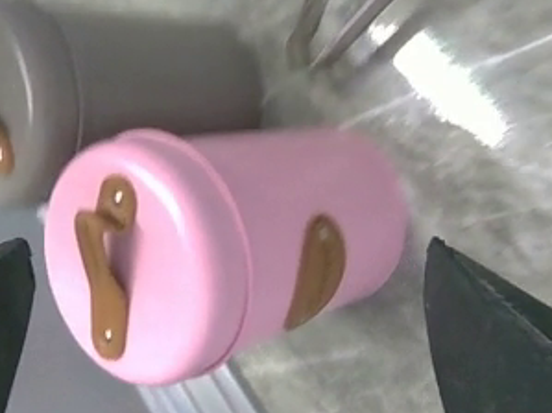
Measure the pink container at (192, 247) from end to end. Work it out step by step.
Physical size ≈ 18.7 cm
Edge pixels: (57, 303), (378, 150)
Apparent size = √((378 - 57)² + (303 - 150)²) = 356 px
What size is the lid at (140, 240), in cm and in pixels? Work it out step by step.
Physical size ≈ 10.0 cm
Edge pixels: (108, 143), (187, 377)
Apparent size = √((187 - 108)² + (377 - 143)²) = 247 px
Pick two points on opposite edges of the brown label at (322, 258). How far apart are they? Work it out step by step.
Physical size ≈ 4.7 cm
Edge pixels: (310, 317), (331, 219)
Apparent size = √((331 - 310)² + (317 - 219)²) = 100 px
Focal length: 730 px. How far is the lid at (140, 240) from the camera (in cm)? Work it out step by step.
Distance = focal length · physical size / apparent size = 730 · 10.0 / 247 = 29.6 cm
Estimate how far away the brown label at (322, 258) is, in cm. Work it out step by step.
Distance = focal length · physical size / apparent size = 730 · 4.7 / 100 = 34.3 cm
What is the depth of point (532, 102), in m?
0.35
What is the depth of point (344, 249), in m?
0.34
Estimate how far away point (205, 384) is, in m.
0.50
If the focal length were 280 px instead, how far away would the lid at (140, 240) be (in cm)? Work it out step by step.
Distance = focal length · physical size / apparent size = 280 · 10.0 / 247 = 11.3 cm
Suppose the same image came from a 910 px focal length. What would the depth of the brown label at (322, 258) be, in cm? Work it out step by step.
Distance = focal length · physical size / apparent size = 910 · 4.7 / 100 = 42.8 cm
